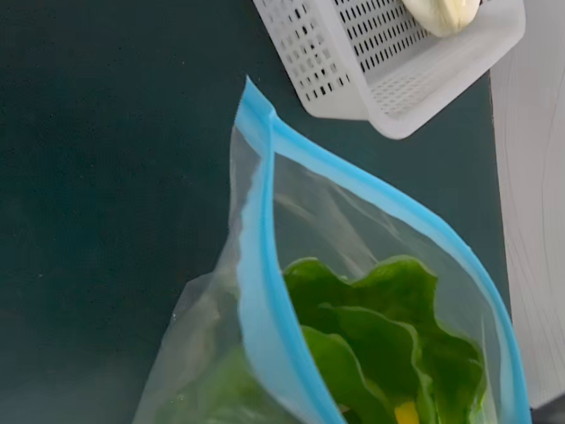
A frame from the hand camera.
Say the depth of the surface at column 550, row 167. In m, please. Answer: 0.601 metres.
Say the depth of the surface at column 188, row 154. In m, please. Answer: 0.328 metres.
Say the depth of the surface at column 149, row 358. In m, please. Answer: 0.295 metres.
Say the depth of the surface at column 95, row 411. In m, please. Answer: 0.276 metres.
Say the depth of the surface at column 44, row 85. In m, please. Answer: 0.287 metres.
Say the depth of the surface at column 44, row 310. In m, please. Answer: 0.270 metres.
